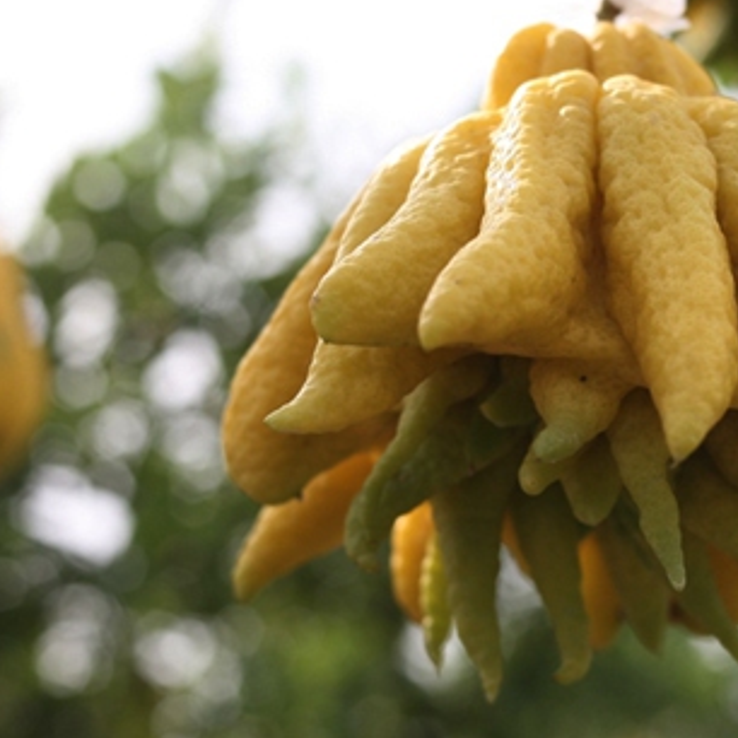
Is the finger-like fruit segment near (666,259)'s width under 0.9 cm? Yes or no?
No.

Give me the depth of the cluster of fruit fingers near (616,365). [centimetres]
Close to 40.5 cm.

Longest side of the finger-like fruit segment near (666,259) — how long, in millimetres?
I make the finger-like fruit segment near (666,259) about 68 mm.

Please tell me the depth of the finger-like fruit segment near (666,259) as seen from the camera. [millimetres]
394 mm or so.

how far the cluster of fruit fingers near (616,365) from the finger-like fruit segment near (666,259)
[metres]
It comes to 0.024 m.

